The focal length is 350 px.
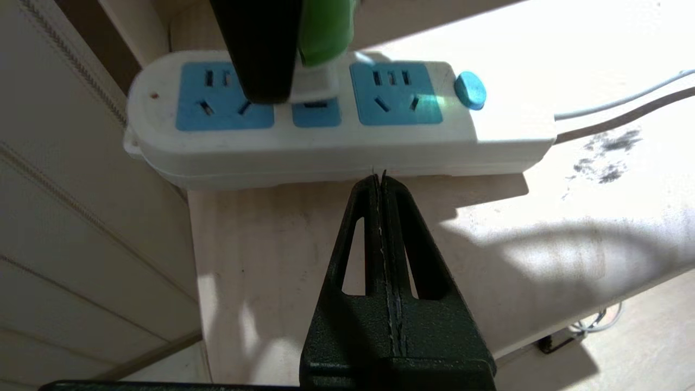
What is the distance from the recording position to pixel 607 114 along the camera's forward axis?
244 mm

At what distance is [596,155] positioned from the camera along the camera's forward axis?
0.738 feet

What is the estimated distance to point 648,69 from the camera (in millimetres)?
263

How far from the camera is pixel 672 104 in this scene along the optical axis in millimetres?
244

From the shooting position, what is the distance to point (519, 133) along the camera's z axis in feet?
0.501

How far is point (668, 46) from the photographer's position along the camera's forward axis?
0.898 ft

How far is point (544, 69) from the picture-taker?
0.270m

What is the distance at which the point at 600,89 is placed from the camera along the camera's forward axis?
25.5 centimetres

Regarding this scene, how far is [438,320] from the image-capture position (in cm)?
7.6
